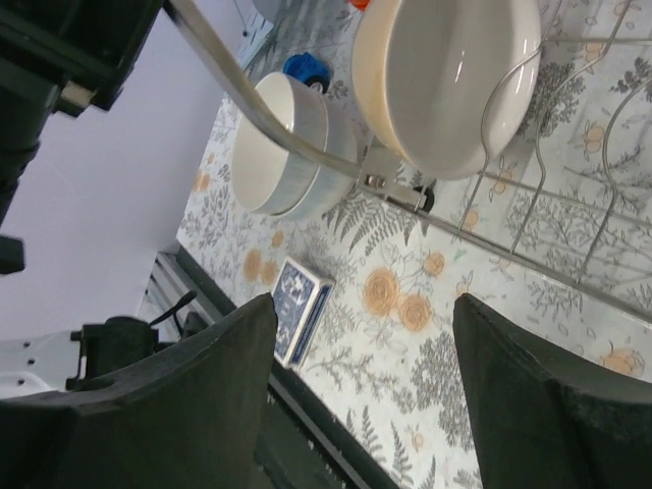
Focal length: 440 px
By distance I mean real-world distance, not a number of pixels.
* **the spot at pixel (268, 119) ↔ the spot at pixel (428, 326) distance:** 18.2 cm.
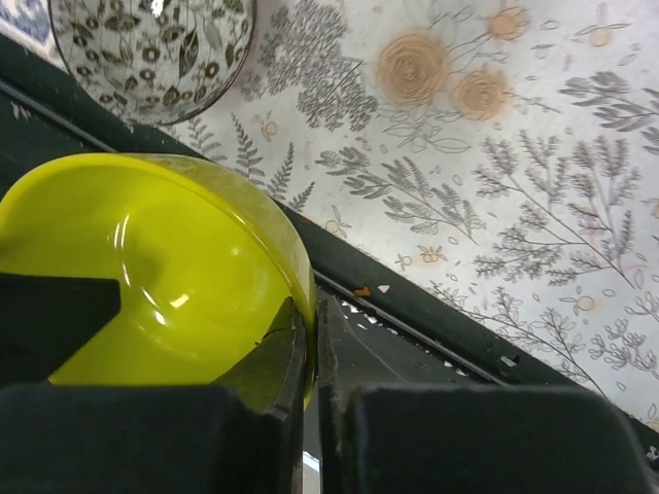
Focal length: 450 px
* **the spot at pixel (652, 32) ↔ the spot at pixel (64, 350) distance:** 30.3 cm.
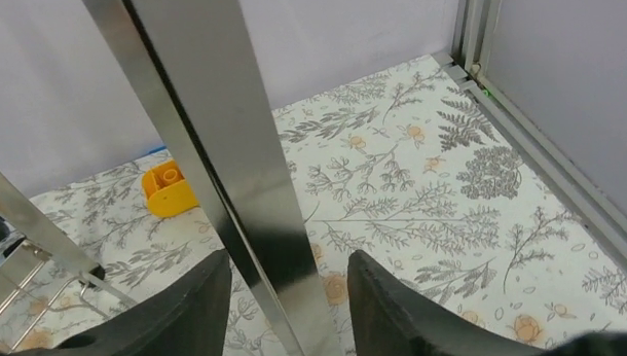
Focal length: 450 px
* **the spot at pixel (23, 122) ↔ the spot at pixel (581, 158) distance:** 53.1 cm.
